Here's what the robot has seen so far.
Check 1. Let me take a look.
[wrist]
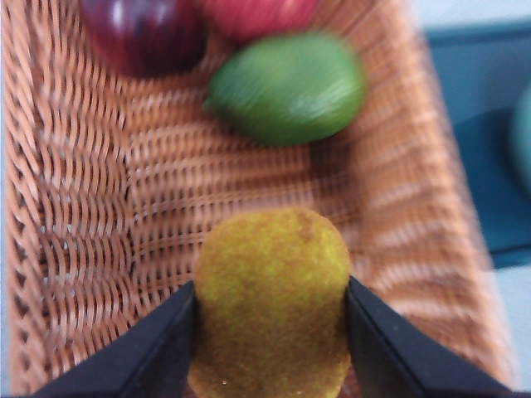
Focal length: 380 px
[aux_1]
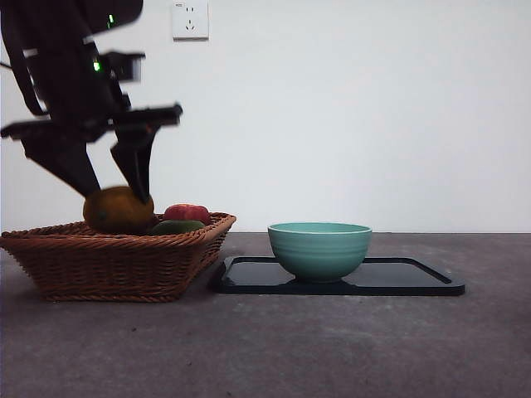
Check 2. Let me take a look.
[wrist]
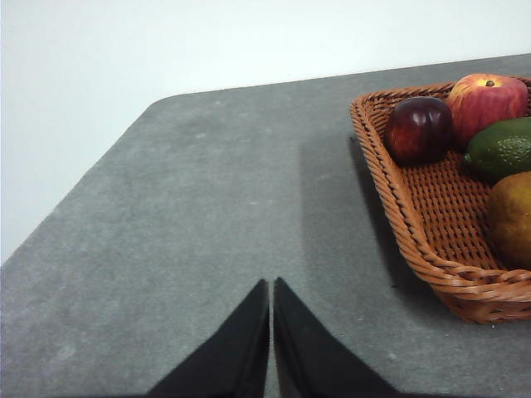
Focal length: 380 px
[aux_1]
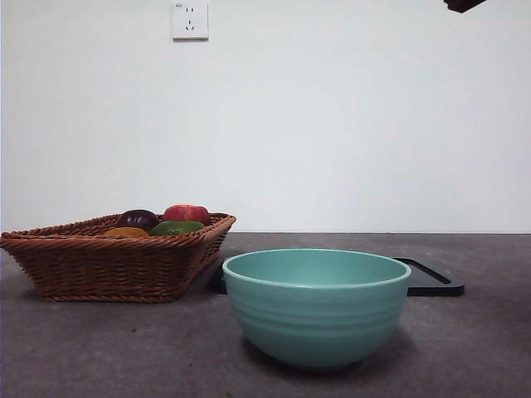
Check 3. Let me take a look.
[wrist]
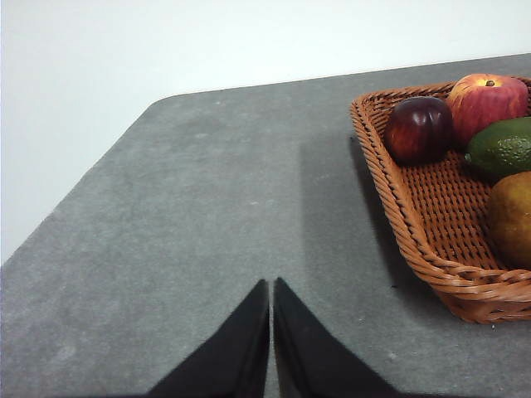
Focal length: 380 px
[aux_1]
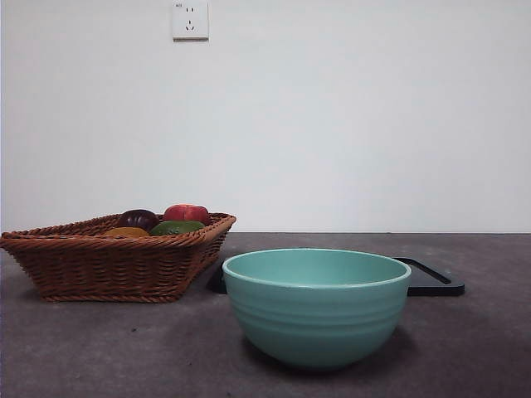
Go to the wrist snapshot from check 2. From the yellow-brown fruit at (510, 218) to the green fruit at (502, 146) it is 3.7 in.
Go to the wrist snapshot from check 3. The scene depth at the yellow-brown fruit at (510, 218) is 9.3 in.
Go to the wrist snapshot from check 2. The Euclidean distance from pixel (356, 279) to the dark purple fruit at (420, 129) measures 6.1 in.
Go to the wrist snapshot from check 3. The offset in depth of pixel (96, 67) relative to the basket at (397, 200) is 17.6 in.
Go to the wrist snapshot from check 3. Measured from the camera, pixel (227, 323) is 3.7 in away.
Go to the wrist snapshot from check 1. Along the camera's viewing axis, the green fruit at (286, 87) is 7.4 in out.
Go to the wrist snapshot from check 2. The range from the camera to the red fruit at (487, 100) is 13.2 in.
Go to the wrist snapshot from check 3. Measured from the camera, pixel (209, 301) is 10.8 in away.
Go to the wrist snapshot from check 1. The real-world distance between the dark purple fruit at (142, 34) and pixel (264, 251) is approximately 5.5 in.
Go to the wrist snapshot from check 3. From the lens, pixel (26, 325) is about 11.0 in away.
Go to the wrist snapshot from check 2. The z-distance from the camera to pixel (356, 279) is 10.8 in.
